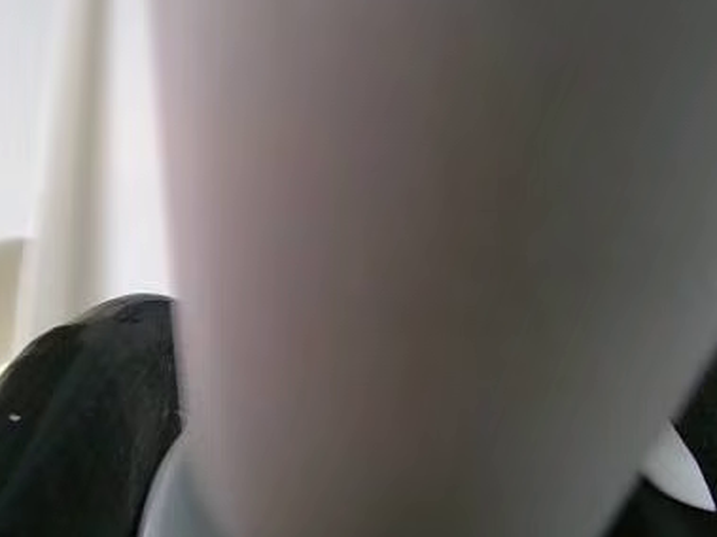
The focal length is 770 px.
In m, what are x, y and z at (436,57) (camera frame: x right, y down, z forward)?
(0.005, -0.014, 0.049)

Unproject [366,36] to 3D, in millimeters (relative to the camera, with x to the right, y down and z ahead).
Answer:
(1, -16, 53)

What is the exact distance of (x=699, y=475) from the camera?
73 mm

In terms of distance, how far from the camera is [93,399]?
0.067m

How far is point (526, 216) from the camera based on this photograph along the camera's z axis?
51mm

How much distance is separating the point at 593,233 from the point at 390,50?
0.74 inches

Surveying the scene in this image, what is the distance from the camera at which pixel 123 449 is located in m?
0.069

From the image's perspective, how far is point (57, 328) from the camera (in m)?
0.074

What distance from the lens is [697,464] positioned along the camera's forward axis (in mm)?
73

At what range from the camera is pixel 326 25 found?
5.9 cm

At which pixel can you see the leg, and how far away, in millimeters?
(451, 173), 50 millimeters

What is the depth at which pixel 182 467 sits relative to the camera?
69 mm
